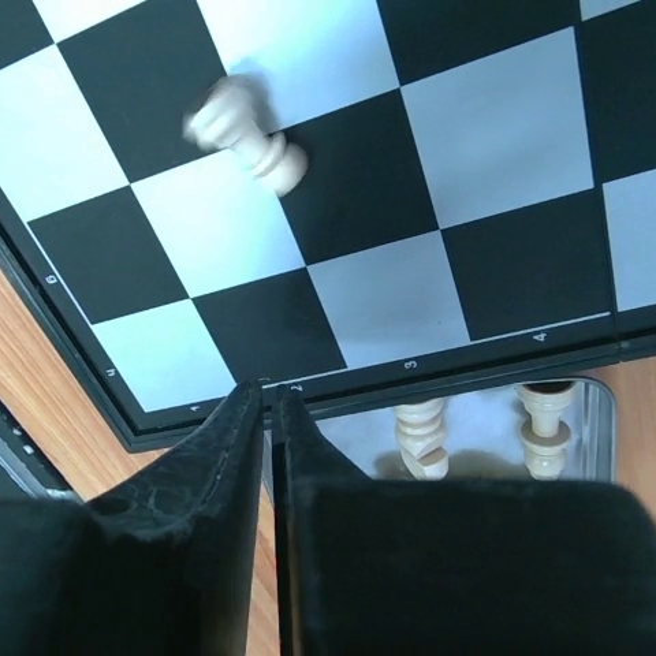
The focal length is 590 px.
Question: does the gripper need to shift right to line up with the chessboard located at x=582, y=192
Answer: Yes.

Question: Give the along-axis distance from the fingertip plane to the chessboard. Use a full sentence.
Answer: The approach-axis offset between the TCP and the chessboard is 28 millimeters.

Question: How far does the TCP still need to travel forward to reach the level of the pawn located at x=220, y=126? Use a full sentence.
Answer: For the fingertips to be even with the pawn located at x=220, y=126, the arm must advance 39 millimeters.

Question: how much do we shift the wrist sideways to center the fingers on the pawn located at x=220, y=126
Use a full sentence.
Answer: To be in line with the pawn located at x=220, y=126, the fingertips should slide 10 millimeters to the left.

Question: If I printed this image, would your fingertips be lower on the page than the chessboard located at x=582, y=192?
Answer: Yes.

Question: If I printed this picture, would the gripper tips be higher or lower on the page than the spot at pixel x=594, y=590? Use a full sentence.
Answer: The gripper tips are higher in the picture.

